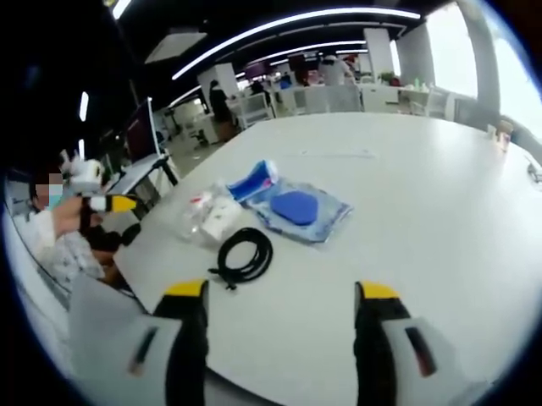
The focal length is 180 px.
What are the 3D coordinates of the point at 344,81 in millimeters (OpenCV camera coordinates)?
(963, -1838, 2020)

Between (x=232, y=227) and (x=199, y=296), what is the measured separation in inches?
11.40

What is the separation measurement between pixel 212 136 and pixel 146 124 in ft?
12.80

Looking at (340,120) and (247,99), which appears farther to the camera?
(247,99)

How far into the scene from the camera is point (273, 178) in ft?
1.27

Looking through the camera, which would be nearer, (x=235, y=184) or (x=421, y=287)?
(x=421, y=287)

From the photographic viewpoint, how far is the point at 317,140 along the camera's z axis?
0.62m

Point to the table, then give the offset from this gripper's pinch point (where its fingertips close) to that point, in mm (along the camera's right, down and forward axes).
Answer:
(423, 211), offset (268, -43, 130)

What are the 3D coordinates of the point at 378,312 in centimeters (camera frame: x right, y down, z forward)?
(4.9, 5.3, 6.5)

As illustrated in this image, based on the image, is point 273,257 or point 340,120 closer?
point 273,257

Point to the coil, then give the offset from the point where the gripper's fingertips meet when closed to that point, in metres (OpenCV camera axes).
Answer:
(244, 254), offset (-0.073, 0.031, 0.176)

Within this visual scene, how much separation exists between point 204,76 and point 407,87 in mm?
5572

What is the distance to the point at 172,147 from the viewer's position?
14.733 feet

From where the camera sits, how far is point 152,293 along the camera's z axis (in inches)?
10.53

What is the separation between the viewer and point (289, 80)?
4.50 meters

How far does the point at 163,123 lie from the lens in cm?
432.1

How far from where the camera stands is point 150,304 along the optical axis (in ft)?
0.80

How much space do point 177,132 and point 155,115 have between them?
1.01 meters

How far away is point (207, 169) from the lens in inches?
27.02
